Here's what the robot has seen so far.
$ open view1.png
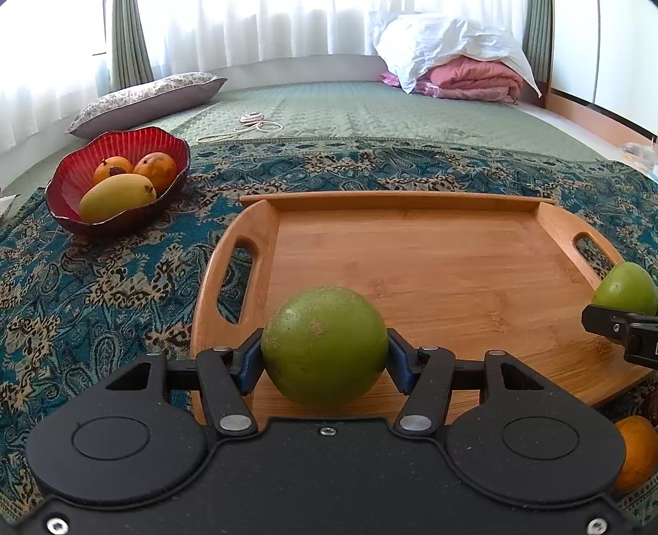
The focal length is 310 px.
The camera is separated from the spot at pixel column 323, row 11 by 1.135 metres.
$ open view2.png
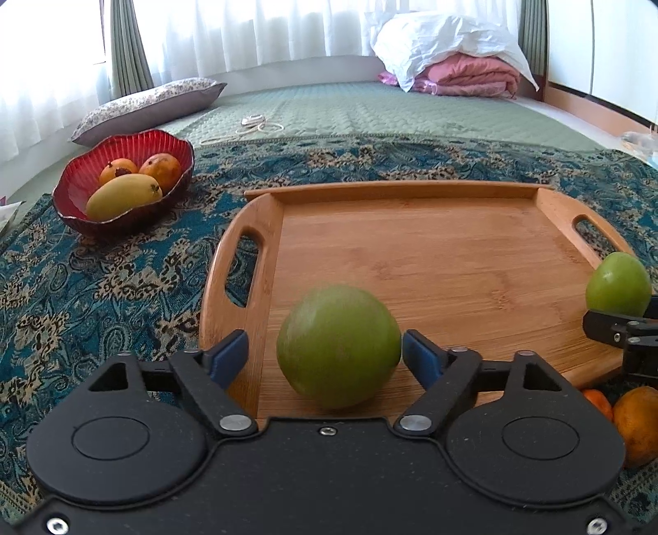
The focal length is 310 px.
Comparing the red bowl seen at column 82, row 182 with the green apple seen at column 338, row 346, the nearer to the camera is the green apple.
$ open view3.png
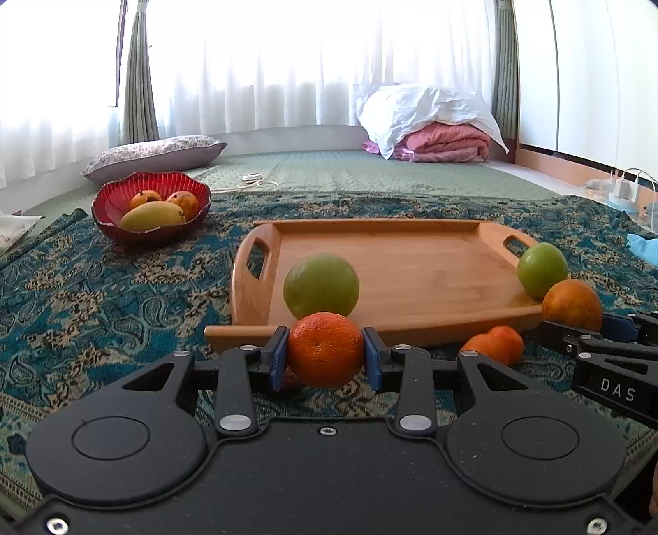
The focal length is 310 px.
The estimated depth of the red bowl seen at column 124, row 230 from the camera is 0.375 metres.
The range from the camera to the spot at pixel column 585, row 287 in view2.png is 0.195 metres.
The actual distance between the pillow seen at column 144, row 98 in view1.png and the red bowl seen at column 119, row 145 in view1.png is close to 0.771 metres.
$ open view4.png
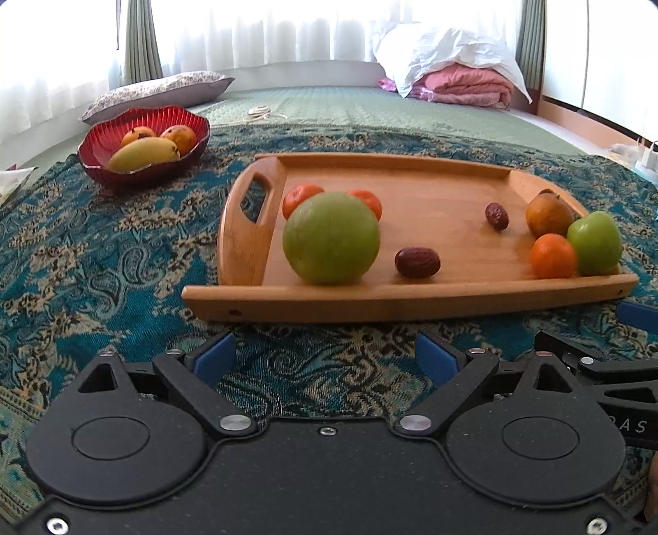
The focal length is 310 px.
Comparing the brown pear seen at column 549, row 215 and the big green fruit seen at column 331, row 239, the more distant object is the brown pear.
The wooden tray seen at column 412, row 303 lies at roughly 0.168 metres from the camera.
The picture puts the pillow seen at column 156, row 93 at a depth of 0.969 metres.
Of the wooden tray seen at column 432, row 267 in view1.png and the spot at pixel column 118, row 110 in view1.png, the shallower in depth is the wooden tray seen at column 432, row 267 in view1.png.
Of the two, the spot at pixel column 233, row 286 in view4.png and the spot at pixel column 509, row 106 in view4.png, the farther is the spot at pixel column 509, row 106 in view4.png.
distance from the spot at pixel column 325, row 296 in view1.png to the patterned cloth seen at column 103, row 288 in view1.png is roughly 0.240 metres
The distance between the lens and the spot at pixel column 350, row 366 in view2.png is 0.116 metres.
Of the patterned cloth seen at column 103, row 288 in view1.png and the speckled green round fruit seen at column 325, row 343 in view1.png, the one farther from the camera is the patterned cloth.
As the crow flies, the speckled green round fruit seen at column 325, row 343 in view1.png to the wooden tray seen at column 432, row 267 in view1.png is 0.157 metres.
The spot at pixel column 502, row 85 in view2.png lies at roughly 1.057 metres from the camera.
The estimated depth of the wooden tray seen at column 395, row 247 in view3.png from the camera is 0.395 metres.
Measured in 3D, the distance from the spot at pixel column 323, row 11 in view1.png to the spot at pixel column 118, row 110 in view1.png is 1.044 metres.
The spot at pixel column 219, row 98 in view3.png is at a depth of 1.491 metres.
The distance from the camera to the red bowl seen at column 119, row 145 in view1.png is 0.380 metres.
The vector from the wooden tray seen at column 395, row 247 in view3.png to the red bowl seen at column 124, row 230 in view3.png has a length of 0.385 metres.
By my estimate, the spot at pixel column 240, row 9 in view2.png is 1.101 metres from the camera.
